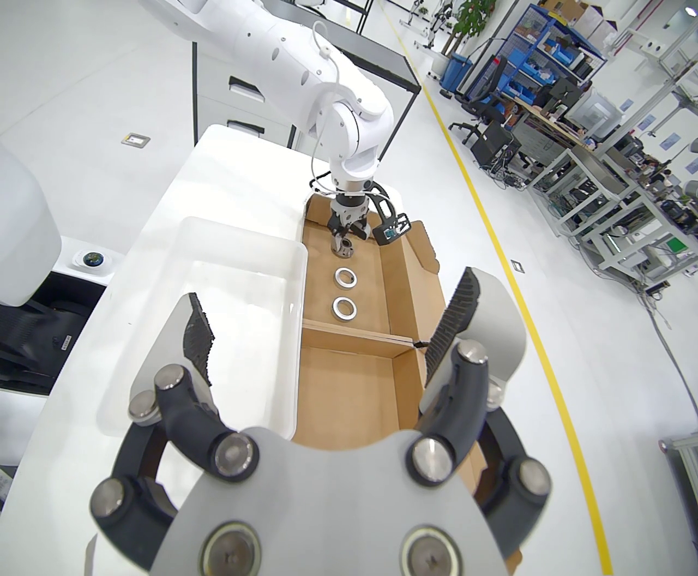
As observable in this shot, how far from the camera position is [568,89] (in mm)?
2903

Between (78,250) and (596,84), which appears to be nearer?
(78,250)

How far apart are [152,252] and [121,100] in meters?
2.01

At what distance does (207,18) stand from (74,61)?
260.3cm

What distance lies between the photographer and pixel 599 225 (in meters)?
3.02

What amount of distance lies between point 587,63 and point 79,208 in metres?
7.15

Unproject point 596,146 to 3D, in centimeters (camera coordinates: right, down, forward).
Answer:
(367.8, -184.4, 333.8)

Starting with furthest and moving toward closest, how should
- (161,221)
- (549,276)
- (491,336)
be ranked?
(549,276) → (161,221) → (491,336)

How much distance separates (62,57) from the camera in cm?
175.6

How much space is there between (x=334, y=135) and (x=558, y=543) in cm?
191.2

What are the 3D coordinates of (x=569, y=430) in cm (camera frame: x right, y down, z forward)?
(139.1, 89.8, 143.5)

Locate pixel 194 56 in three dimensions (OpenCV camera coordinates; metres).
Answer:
(-0.479, -0.762, 0.865)

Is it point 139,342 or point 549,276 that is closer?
point 139,342

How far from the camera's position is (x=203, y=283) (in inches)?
17.76

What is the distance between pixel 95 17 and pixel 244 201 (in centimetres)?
361.9

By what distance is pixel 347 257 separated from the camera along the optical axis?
1.979ft

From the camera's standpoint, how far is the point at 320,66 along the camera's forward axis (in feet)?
1.09

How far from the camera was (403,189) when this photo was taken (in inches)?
91.01

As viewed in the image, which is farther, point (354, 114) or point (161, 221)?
point (161, 221)

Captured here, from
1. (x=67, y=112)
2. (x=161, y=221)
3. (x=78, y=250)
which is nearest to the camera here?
(x=161, y=221)

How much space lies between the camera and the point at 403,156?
8.837ft

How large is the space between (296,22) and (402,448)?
1239 millimetres

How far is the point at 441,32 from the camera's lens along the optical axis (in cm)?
534.8
